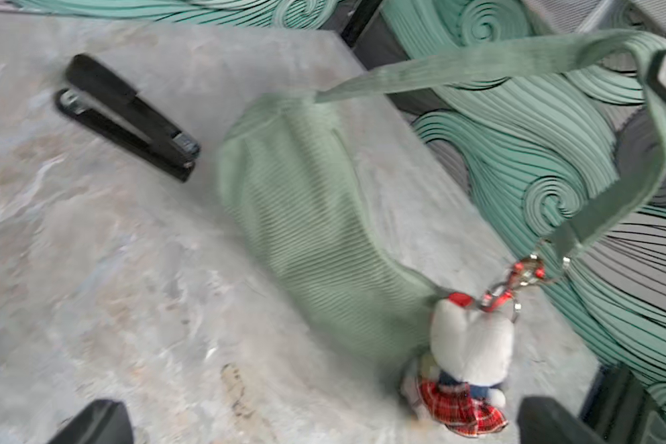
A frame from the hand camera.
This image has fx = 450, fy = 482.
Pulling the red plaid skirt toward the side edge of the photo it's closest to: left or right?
Right.

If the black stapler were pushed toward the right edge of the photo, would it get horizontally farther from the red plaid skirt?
No.

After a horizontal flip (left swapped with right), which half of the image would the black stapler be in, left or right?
Right.

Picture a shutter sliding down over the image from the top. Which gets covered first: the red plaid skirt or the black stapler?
The black stapler.

